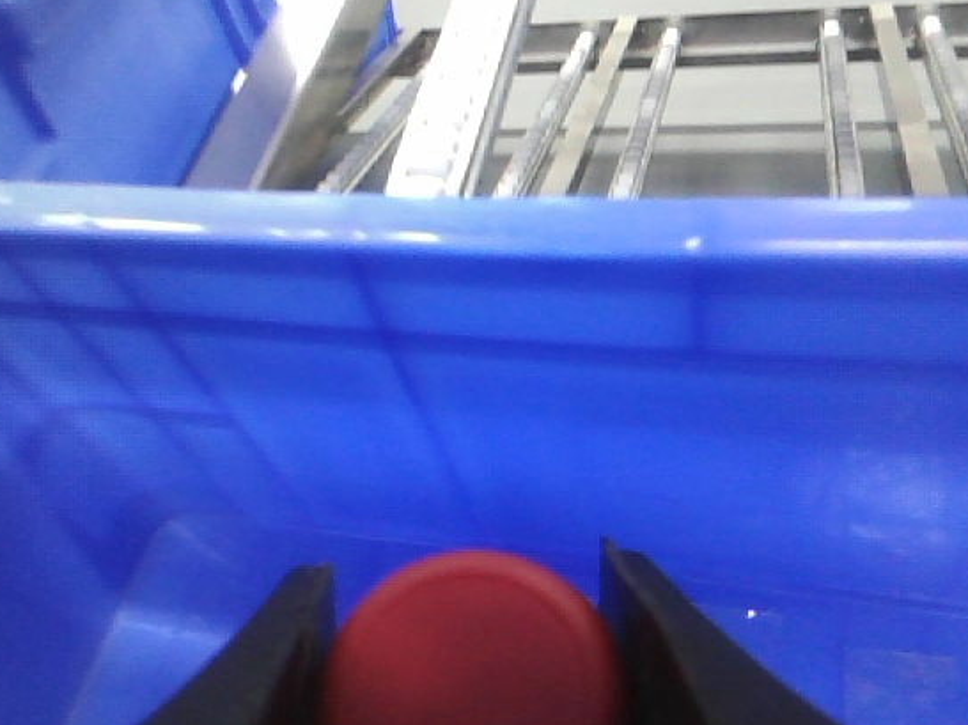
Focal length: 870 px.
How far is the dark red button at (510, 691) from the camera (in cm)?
9.6
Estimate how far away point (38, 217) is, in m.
0.191
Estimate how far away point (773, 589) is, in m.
0.249
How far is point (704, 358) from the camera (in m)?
0.164
